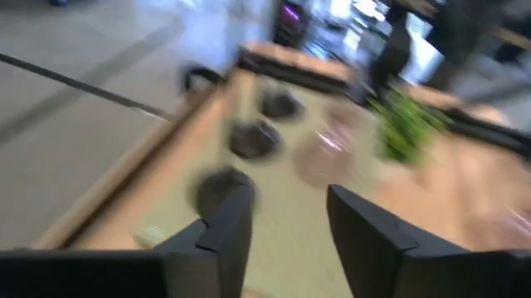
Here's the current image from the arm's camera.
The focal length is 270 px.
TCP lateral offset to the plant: Right 8.3 inches
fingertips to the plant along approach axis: 12.1 inches
